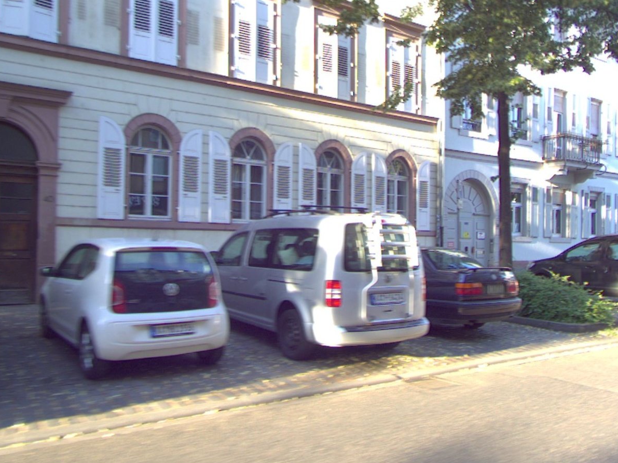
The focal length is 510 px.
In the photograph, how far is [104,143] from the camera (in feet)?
35.8

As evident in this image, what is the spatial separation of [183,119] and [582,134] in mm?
15719

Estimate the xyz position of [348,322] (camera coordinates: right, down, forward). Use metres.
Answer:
(0.46, 1.04, 6.12)

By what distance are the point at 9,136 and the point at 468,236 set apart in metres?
14.6

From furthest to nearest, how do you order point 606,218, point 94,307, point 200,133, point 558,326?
point 606,218
point 200,133
point 558,326
point 94,307

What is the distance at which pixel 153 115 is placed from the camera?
11.7 m

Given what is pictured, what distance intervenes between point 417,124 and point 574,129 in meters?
9.10

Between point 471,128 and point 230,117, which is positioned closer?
point 230,117

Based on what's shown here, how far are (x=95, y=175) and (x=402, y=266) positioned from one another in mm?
7523

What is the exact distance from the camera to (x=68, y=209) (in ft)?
34.6

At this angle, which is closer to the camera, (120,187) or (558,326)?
(558,326)

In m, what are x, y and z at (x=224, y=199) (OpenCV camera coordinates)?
(-2.13, -0.76, 12.65)

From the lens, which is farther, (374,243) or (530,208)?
(530,208)

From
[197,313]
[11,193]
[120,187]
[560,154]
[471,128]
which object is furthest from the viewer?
[560,154]

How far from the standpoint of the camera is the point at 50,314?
6.43m

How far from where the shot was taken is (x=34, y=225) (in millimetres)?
10185

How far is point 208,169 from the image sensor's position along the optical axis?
40.7 feet

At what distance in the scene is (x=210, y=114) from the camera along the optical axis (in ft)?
41.1

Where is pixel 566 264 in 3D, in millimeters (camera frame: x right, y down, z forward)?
(6844, 861, 14321)

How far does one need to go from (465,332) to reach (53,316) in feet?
20.8

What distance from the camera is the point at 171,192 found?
11.9 metres

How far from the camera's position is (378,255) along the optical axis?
20.2ft

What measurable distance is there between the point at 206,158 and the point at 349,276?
7375mm
